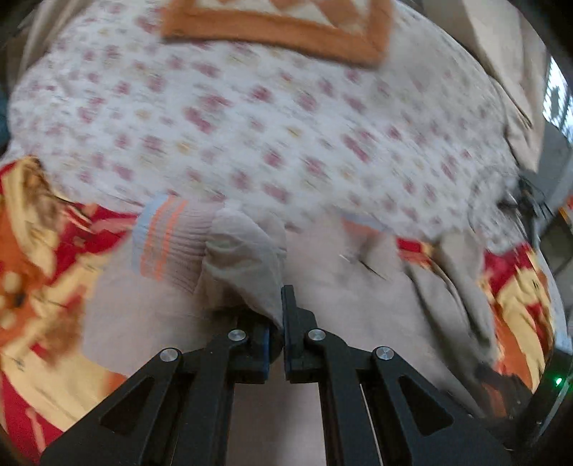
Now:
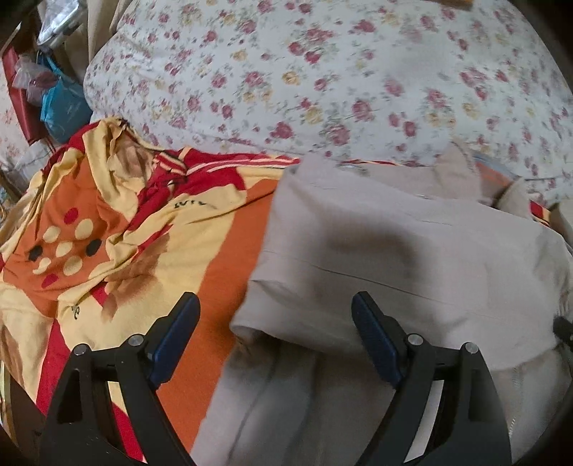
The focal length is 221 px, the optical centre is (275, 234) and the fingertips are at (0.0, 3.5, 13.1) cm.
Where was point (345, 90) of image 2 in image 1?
[229, 161]
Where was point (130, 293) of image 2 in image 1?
[64, 348]
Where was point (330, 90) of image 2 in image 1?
[216, 161]
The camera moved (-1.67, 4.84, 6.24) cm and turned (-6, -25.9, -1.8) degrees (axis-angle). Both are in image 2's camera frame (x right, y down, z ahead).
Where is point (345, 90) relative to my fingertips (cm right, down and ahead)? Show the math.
Same point in image 1: (229, 161)
Lens distortion: too large to triangulate
Estimated depth ≈ 23.6 cm
Right of the camera ≈ 9.2 cm
Down from the camera ≈ -19.0 cm
Offset = (right, down, depth) - fingertips = (9.2, -19.0, 23.6) - (0.0, 3.5, 13.1) = (9.2, -22.5, 10.5) cm
Between the fingers? no
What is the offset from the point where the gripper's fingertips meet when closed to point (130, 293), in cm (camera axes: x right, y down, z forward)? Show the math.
Same point in image 1: (64, 348)
Lens distortion: too large to triangulate
Estimated depth ≈ 17.8 cm
Right of the camera ≈ -14.3 cm
Down from the camera ≈ 5.7 cm
Offset = (right, down, depth) - fingertips = (-14.3, 5.7, 17.8) - (0.0, 3.5, 13.1) = (-14.3, 2.2, 4.7) cm
Between the fingers? no
